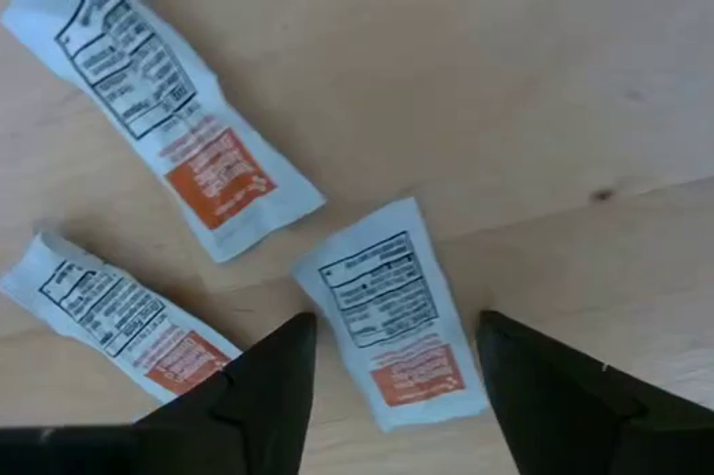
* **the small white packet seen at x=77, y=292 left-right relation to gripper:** Left
